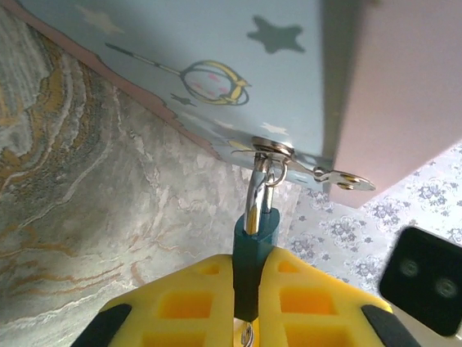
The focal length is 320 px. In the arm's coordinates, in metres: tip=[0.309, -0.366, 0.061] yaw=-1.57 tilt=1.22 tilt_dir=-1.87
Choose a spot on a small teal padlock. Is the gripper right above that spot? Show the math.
Small teal padlock: pixel (255, 237)
Going straight down, the gripper lands at: (119, 225)
Error right in the picture ~ 0.002 m
Error up in the picture ~ 0.017 m, ignoring height (the point only appears below the landing spot because of the viewpoint)
Picture right, in the arm's axes = (cos(yaw), sin(yaw)) = (cos(-1.57), sin(-1.57)) = (0.001, -1.000)
Picture up, in the arm's axes = (-sin(yaw), cos(yaw)) = (1.000, 0.001)
Move = error right * picture right + error up * picture up = 0.002 * (0.001, -1.000) + 0.017 * (1.000, 0.001) = (0.017, -0.002) m
Target = tip + move = (0.309, -0.366) + (0.017, -0.002) = (0.326, -0.368) m
Distance to move = sqrt(0.017**2 + (-0.002)**2) = 0.017 m
Lined up (within 0.02 m)? 0.017 < 0.02, so yes
